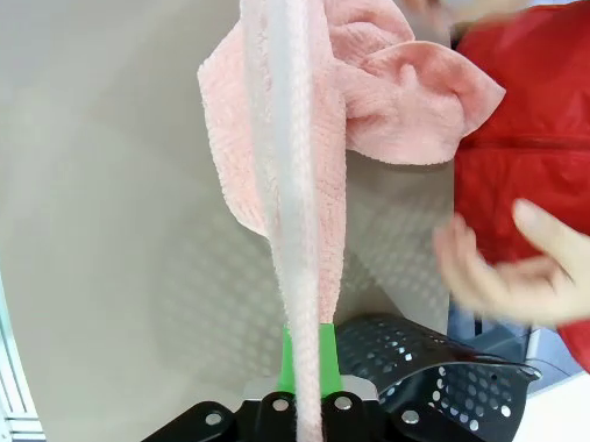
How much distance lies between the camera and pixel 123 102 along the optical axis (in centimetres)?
44.0

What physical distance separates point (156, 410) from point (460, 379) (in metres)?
0.406

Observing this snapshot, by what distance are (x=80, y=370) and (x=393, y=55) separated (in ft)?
1.808

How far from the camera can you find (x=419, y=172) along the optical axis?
0.543 metres

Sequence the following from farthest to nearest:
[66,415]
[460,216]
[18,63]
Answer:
[460,216]
[66,415]
[18,63]

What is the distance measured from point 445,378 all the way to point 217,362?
0.313m

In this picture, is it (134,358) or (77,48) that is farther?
(134,358)

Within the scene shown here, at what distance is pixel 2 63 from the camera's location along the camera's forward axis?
0.392 meters

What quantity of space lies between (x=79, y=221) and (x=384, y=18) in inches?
17.53

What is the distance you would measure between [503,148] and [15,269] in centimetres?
60.4

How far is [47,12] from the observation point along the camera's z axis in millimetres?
397

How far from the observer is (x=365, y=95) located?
0.411 meters

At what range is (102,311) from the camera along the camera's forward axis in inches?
18.30

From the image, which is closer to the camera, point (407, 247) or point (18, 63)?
point (18, 63)

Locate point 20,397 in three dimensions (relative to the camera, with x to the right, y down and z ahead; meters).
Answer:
(-0.479, 0.300, 0.578)

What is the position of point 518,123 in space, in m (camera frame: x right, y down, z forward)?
(0.255, -0.114, 0.430)

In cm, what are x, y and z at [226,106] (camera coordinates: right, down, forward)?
(-7.2, -12.1, 43.1)

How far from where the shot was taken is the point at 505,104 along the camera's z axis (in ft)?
1.465

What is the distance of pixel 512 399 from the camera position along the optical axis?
417mm

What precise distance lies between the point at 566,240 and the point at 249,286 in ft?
1.169

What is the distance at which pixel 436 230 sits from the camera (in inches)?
22.17

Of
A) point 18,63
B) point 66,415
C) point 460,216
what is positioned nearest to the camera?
point 18,63

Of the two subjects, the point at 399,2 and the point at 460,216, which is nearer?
the point at 399,2
